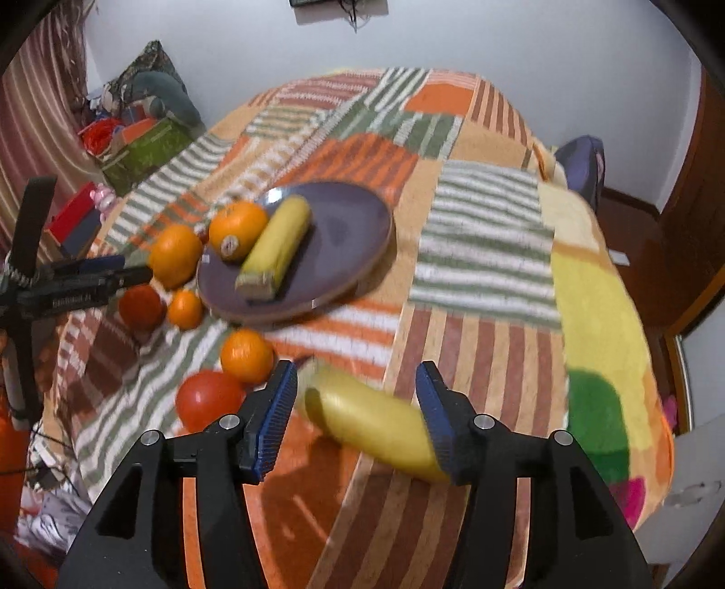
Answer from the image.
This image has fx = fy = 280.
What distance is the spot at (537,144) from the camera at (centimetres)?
36.7 centimetres.
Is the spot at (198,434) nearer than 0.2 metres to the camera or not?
Yes.
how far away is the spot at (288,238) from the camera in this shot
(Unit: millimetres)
225 millimetres.
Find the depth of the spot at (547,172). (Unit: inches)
14.4 inches.
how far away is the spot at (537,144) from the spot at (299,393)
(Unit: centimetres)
53.9 centimetres.
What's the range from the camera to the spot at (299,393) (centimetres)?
14.6 centimetres.
